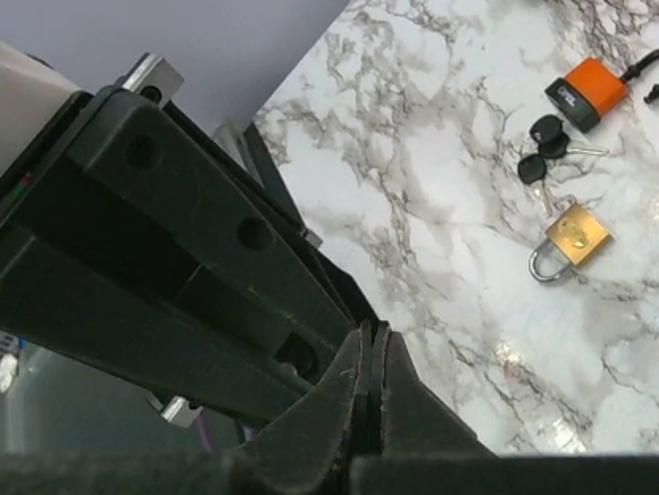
the orange-and-black padlock at (593, 94)–the brass padlock at (575, 235) distance	10.4 cm
viewer distance to the surface at (426, 151)	54.9 cm
distance the surface at (637, 267) to the surface at (323, 214)	31.5 cm
depth order the surface at (186, 34) vs the brass padlock at (575, 235) - farther	The surface at (186, 34)
depth order the orange-and-black padlock at (593, 94) vs the surface at (323, 214) - farther	The surface at (323, 214)
